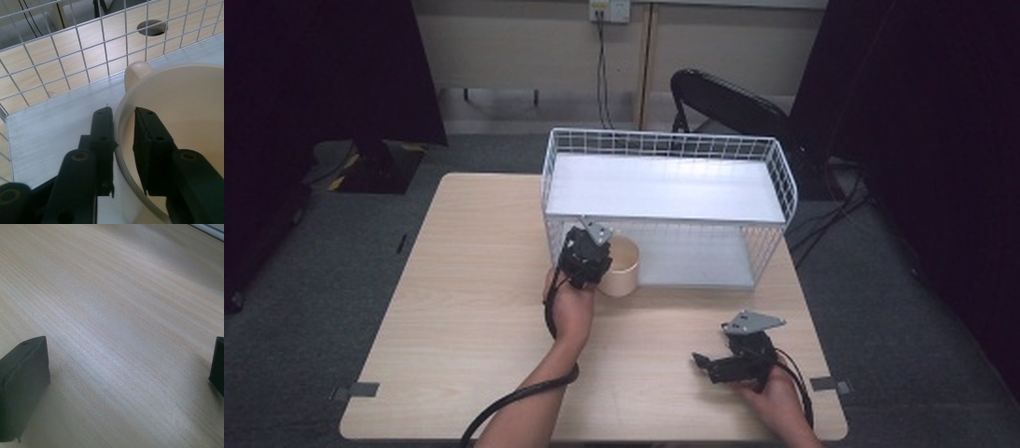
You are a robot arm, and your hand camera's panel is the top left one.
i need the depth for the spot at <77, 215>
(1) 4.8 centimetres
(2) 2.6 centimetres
1
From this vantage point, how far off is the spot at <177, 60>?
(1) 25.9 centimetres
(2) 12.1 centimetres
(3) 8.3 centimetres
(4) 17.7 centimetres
1
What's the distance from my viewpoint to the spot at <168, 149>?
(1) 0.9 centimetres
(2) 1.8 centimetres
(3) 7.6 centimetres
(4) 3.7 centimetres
3
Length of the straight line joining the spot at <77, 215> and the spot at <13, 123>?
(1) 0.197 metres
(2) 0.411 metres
1
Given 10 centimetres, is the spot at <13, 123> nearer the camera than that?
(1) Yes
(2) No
2
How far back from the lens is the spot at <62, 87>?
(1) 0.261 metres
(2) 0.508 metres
1
